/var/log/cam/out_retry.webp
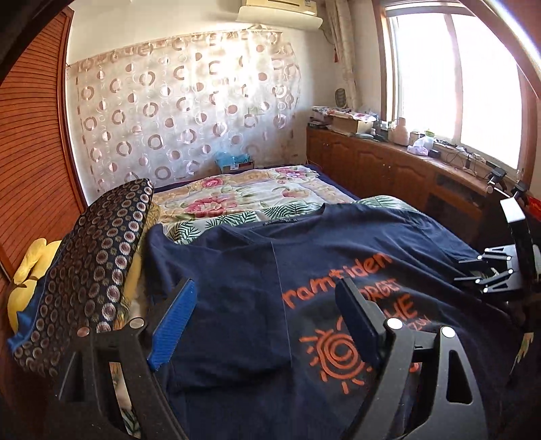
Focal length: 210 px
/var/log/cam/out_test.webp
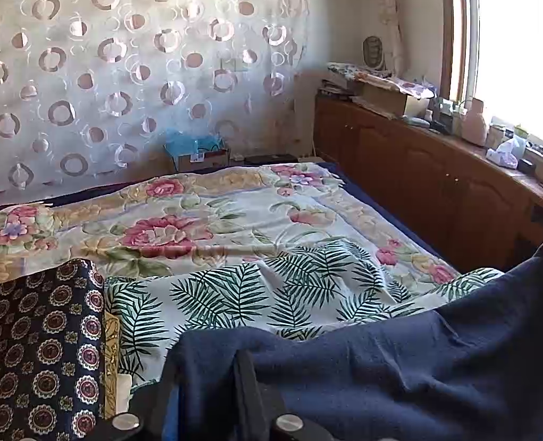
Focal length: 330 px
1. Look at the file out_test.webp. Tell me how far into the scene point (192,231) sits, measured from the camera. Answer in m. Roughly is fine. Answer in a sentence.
It's 0.9 metres away.
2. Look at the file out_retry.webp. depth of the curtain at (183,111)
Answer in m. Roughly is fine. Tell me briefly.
Looks like 1.5 metres.
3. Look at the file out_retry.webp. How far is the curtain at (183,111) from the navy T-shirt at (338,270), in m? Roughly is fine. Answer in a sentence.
I get 1.9 metres.
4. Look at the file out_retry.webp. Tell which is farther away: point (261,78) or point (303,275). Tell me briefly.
Farther: point (261,78)
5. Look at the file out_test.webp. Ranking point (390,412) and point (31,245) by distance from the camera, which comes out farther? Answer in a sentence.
My answer is point (31,245).
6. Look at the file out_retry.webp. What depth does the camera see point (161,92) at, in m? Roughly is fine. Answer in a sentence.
The camera is 1.3 metres from point (161,92).
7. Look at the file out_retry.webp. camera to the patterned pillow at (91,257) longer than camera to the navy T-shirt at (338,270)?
No.
